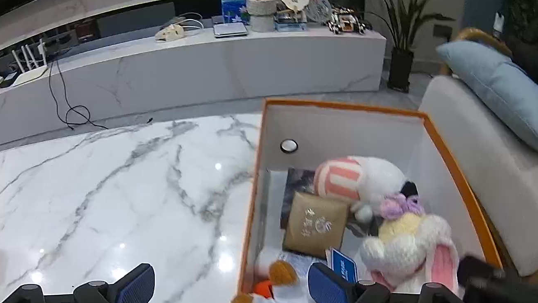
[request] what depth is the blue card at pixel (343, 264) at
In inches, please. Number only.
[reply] 10.3
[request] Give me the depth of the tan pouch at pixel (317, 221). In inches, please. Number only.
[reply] 11.4
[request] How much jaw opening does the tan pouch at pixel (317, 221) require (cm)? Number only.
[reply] 5.6
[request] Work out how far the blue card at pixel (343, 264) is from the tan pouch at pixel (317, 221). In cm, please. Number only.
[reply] 5.0
